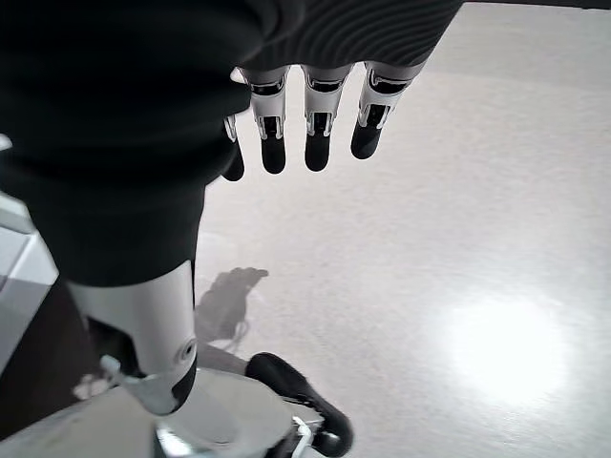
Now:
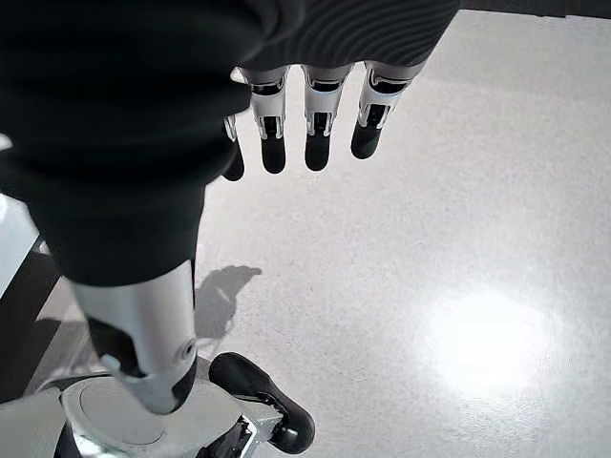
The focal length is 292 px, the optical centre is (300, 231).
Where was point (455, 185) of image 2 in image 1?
[496, 182]
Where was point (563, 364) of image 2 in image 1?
out of view
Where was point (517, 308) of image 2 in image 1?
[567, 310]
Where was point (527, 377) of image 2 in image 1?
[578, 382]
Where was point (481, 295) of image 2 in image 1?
[527, 296]
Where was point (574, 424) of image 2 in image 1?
out of view
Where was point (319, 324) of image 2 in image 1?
[355, 326]
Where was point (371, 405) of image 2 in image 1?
[413, 410]
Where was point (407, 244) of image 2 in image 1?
[445, 244]
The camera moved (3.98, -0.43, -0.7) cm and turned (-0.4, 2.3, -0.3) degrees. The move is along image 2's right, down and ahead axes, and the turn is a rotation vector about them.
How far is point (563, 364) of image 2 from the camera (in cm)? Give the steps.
Match in image 1: out of view, so can't triangulate
Estimated depth ≈ 43.1 cm
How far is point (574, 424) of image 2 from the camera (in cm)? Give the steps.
Match in image 1: out of view, so can't triangulate
Estimated depth ≈ 40.7 cm
